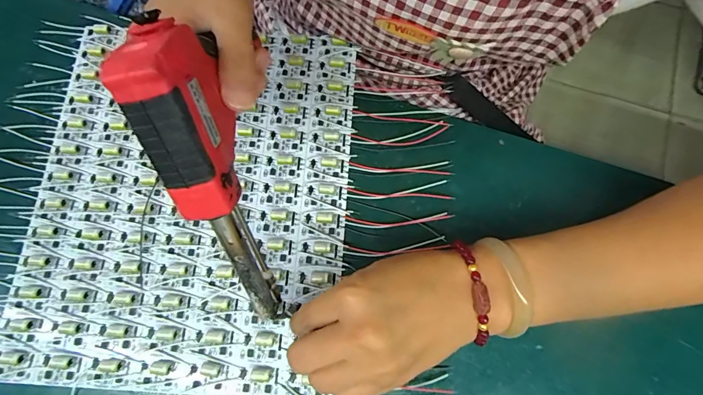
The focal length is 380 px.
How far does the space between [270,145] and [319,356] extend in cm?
17.3

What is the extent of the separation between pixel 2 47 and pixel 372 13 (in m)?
0.34

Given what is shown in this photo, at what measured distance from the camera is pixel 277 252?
0.29 meters

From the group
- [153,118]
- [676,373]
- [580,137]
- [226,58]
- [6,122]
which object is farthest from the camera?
[580,137]

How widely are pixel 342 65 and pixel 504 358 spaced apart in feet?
0.86

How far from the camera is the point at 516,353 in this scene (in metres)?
0.27

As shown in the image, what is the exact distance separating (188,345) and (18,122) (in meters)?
0.24

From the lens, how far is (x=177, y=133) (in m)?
0.17

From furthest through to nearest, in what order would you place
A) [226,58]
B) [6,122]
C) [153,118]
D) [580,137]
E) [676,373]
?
1. [580,137]
2. [6,122]
3. [676,373]
4. [226,58]
5. [153,118]

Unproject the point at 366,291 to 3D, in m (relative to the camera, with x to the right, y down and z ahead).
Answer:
(0.008, 0.050, 0.204)

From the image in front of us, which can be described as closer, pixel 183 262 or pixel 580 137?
pixel 183 262

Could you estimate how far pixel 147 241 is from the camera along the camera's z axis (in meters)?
0.29

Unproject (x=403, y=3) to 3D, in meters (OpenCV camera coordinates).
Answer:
(0.030, -0.113, 0.217)

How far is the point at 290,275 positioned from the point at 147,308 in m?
0.11

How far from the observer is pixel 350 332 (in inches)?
7.74

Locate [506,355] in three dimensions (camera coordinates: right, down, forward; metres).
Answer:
(0.112, 0.113, 0.271)

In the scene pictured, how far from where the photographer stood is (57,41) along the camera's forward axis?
33.7 centimetres

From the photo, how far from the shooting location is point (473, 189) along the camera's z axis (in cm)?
29.8

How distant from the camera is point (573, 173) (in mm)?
296

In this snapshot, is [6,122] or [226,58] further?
[6,122]

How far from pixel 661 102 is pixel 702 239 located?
116.7 cm

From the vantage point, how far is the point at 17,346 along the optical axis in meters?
0.28

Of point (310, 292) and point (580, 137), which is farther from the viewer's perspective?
point (580, 137)
